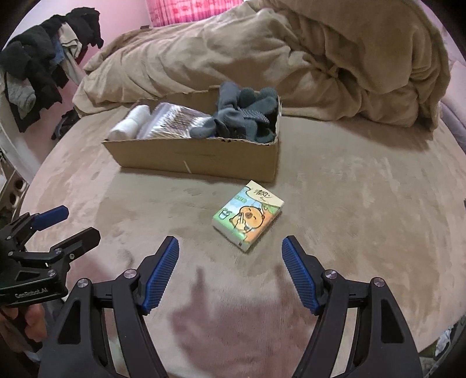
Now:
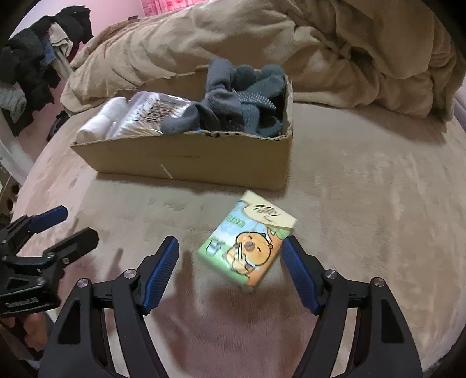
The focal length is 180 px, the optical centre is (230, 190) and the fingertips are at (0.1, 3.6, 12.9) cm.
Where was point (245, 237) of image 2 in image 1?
[246, 209]
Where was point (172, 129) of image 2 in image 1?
[199, 135]
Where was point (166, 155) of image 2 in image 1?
[189, 153]
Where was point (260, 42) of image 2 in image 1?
[260, 66]
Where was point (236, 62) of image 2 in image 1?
[241, 83]
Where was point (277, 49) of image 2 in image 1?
[274, 72]
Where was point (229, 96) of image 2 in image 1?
[237, 114]
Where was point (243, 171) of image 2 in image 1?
[245, 167]
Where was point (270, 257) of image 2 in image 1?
[262, 224]
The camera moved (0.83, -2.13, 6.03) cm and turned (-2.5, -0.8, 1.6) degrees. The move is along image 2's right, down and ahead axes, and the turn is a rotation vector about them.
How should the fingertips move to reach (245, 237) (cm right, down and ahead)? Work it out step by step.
In image 1: (246, 209)
Lens distortion: small
Without the rotation = (246, 209) rotated by (2.5, 0.8, -1.6) degrees = (249, 201)
Disparity in y = 201 - 237 = -36 px
Pixels from centre = 201 - 190 = 11 px
Depth = (focal length · move down - pixels from centre · move ahead) / disparity = (180 · (-2.13) - 11 · 6.03) / (-36) = (-383.4 - 66.33) / (-36) = -449.73 / (-36) = 12.5 cm
Right of the camera = (x - centre x) · depth / focal length = (245 - 230) · 12.5 / 180 = 1.0 cm
Down from the camera = (y - centre y) · depth / focal length = (237 - 190) · 12.5 / 180 = 3.3 cm
From the fingertips = (right, down, depth) - fingertips = (1.0, 3.3, 12.5) - (0.1, 3.6, 12.9) = (0.9, -0.3, -0.4) cm
Between the fingers? yes
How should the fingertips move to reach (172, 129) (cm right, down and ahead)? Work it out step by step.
In image 1: (199, 135)
Lens distortion: too large to triangulate
Depth ≈ 11.7 cm
Right of the camera ≈ -4.1 cm
Down from the camera ≈ -4.3 cm
From the fingertips = (right, down, depth) - fingertips = (-4.1, -4.3, 11.7) - (0.1, 3.6, 12.9) = (-4.2, -7.9, -1.2) cm
Between the fingers? no
